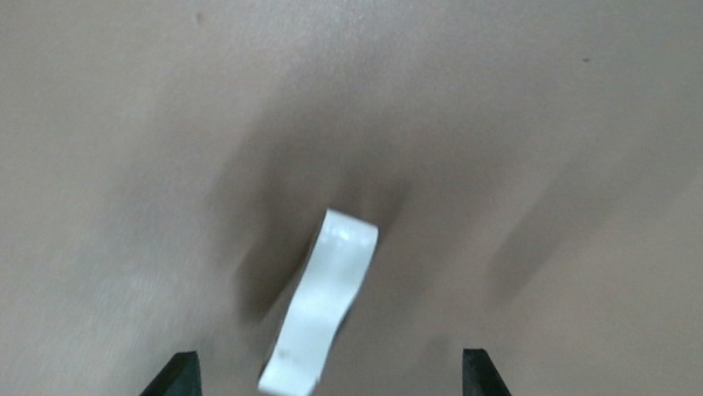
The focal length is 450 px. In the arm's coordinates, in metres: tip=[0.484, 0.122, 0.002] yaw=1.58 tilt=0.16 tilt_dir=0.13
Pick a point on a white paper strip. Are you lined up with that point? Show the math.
White paper strip: at (339, 257)
Where the gripper would land: (332, 349)
Gap right in the picture ~ 0.004 m
Gap up in the picture ~ 0.045 m
Picture right, in the arm's axes = (cos(yaw), sin(yaw)) = (cos(1.58), sin(1.58)) = (-0.009, 1.000)
Picture up, in the arm's axes = (-sin(yaw), cos(yaw)) = (-1.000, -0.009)
Move = gap right * picture right + gap up * picture up = 0.004 * (-0.009, 1.000) + 0.045 * (-1.000, -0.009) = (-0.045, 0.004) m
Target = tip + move = (0.484, 0.122) + (-0.045, 0.004) = (0.439, 0.126) m
Length of the move = sqrt((-0.045)**2 + 0.004**2) = 0.045 m
Lined up (within 0.02 m)? 0.045 >= 0.02, so no
